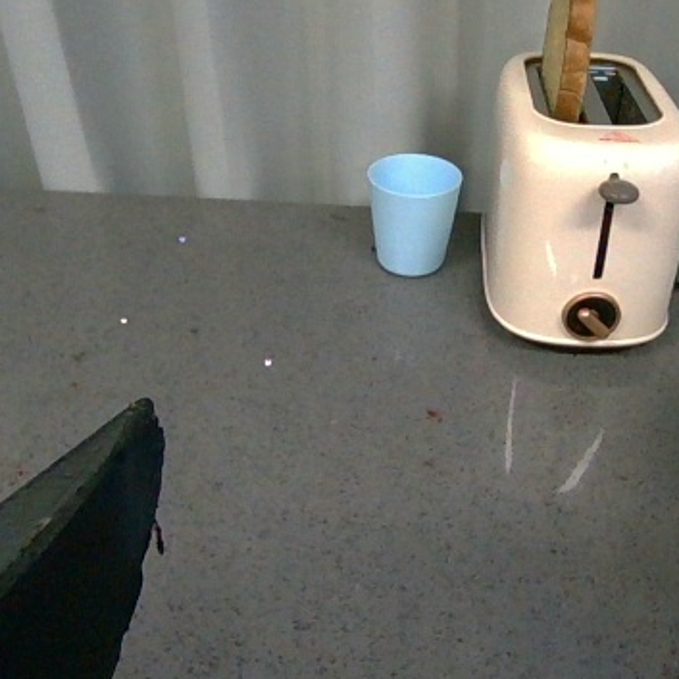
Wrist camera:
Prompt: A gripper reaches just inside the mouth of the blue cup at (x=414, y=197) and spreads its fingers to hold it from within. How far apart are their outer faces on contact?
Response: About 74 mm

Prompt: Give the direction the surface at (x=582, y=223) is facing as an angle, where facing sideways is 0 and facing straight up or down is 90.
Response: About 1 deg

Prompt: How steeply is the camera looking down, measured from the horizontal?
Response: About 37 deg

